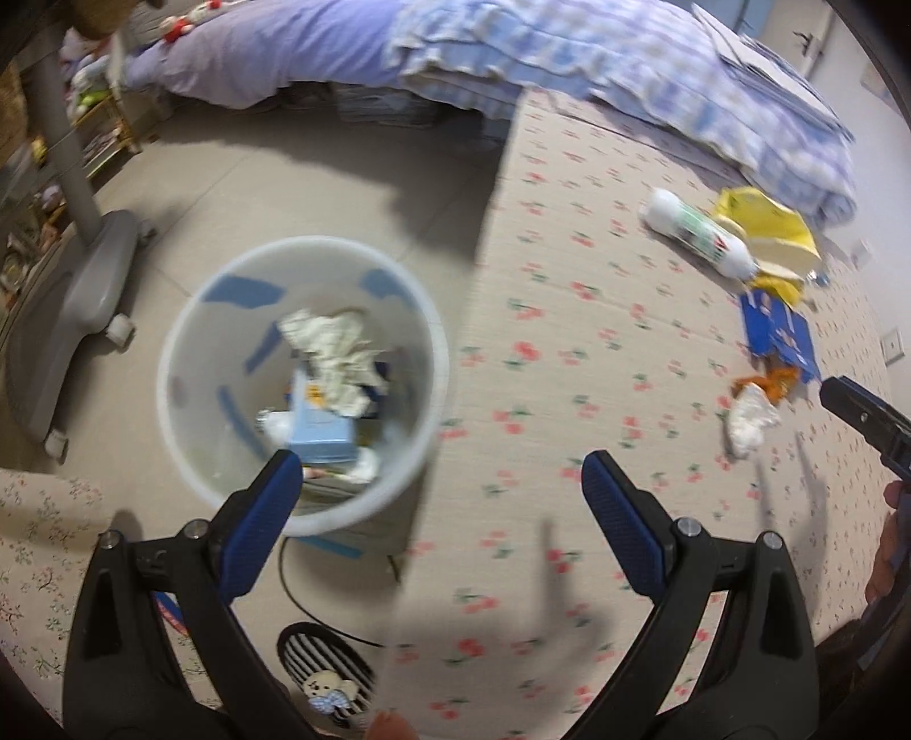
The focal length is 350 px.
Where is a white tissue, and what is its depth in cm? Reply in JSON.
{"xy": [333, 342], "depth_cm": 25.2}
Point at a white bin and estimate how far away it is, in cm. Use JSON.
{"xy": [226, 366], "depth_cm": 24.4}
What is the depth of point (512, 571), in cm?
14.0
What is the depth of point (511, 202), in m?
0.232
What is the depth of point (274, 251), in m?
0.213
